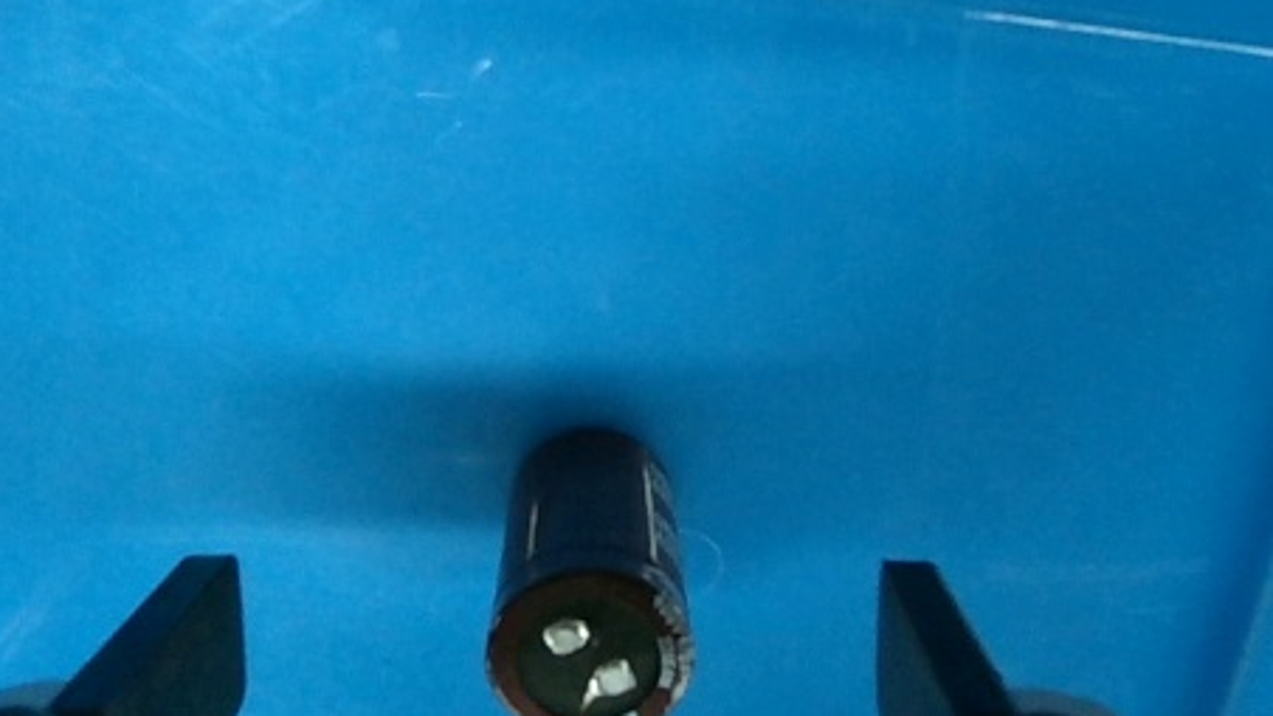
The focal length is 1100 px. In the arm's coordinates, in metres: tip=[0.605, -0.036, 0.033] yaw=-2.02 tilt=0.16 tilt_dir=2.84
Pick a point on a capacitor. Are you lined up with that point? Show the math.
Capacitor: at (595, 584)
Where the gripper would land: (560, 625)
Error right in the picture: about 0.006 m
Error up in the picture: about 0.011 m
Picture right, in the arm's axes = (cos(yaw), sin(yaw)) = (cos(-2.02), sin(-2.02)) = (-0.434, -0.901)
Picture up, in the arm's axes = (-sin(yaw), cos(yaw)) = (0.901, -0.434)
Move = error right * picture right + error up * picture up = 0.006 * (-0.434, -0.901) + 0.011 * (0.901, -0.434) = (0.007, -0.010) m
Goal = tip + move = (0.605, -0.036) + (0.007, -0.010) = (0.612, -0.046) m
Length of the move = sqrt(0.007^2 + (-0.010)^2) = 0.012 m
Lined up (within 0.02 m)? 0.012 < 0.02, so yes
